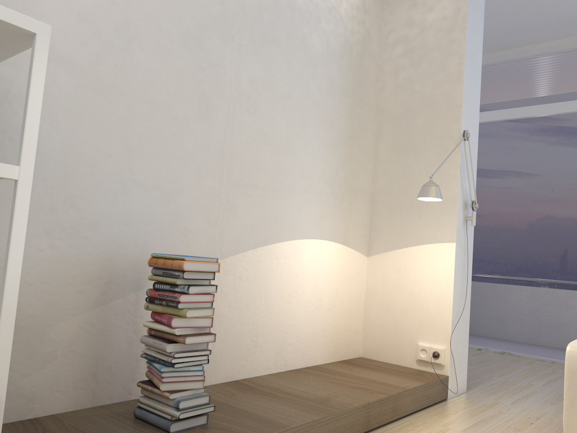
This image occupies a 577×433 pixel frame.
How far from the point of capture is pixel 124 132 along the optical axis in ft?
7.59

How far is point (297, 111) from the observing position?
3.29 metres

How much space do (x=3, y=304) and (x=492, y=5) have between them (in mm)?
5170

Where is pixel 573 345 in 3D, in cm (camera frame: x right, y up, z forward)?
(146, -66, 256)

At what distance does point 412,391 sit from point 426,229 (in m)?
1.20

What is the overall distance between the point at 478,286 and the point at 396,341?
378 cm

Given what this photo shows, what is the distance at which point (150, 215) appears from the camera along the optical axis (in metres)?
2.42

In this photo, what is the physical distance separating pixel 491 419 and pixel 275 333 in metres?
1.42

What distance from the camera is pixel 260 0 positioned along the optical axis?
3009 mm

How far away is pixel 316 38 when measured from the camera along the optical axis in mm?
3445

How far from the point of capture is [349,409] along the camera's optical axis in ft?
8.18

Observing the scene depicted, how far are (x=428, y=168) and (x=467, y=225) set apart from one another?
51 cm

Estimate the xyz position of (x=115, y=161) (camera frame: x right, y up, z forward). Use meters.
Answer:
(-0.79, 0.25, 2.28)

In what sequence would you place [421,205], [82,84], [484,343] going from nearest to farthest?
[82,84]
[421,205]
[484,343]

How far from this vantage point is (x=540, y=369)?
494 cm

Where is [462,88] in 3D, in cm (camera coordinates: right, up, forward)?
(127, 93, 364)

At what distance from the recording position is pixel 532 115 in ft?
18.9

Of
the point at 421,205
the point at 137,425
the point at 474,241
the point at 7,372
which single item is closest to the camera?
the point at 7,372

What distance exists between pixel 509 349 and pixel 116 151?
522cm

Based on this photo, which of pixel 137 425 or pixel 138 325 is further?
pixel 138 325

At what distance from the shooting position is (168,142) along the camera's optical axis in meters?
2.50

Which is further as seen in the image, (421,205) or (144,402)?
(421,205)

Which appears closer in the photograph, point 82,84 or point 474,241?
point 82,84
